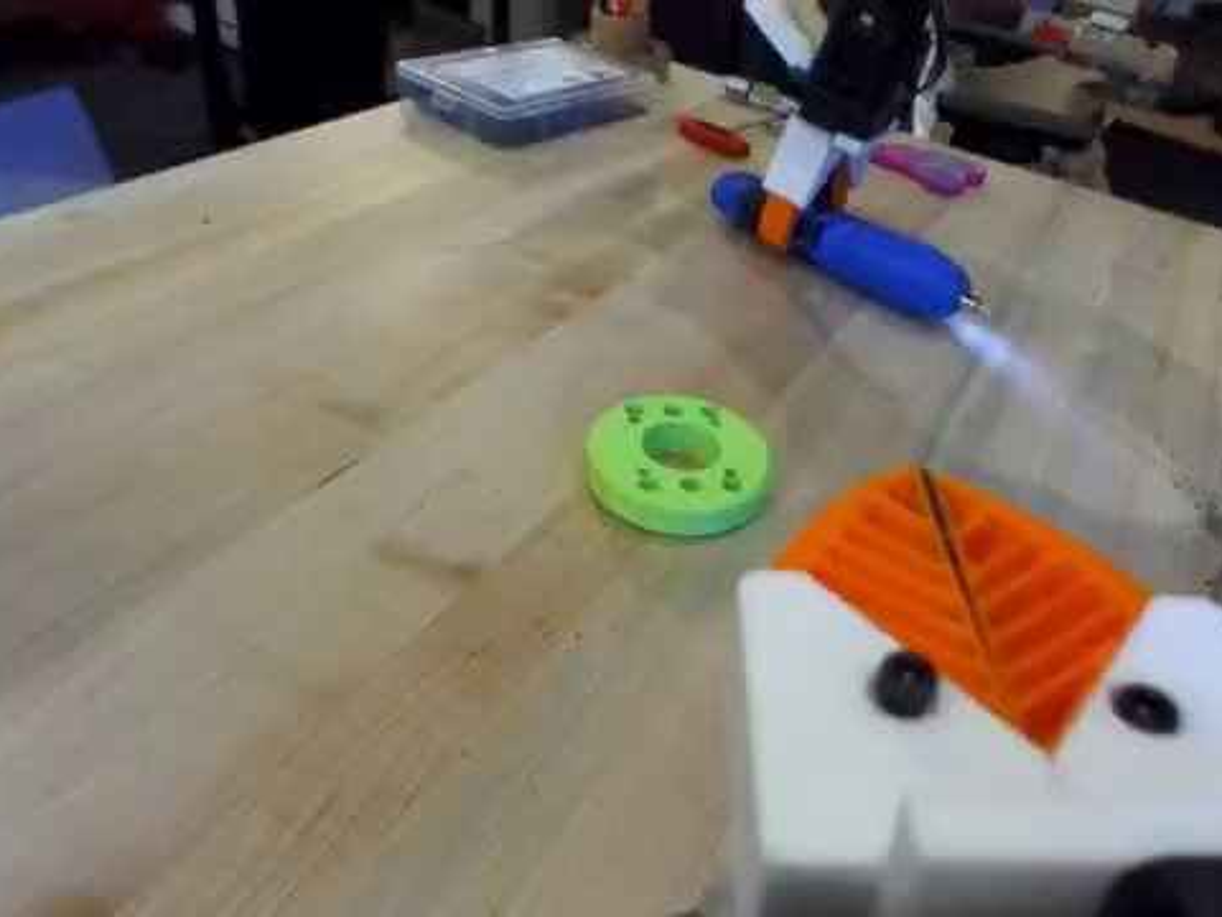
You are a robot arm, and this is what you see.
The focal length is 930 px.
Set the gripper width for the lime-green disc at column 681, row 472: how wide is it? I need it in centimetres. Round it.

9 cm or so.

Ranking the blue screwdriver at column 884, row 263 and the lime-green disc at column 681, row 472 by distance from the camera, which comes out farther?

Looks like the blue screwdriver.

